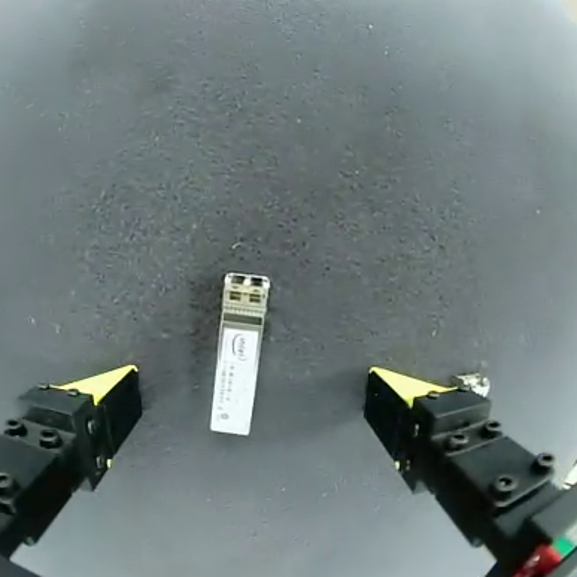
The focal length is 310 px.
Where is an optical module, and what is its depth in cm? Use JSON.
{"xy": [239, 352], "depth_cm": 9.5}
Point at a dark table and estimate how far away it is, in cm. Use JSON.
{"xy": [207, 117], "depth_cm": 10.6}
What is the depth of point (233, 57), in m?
0.107
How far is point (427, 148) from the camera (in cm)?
10.4
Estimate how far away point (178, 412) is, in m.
0.101
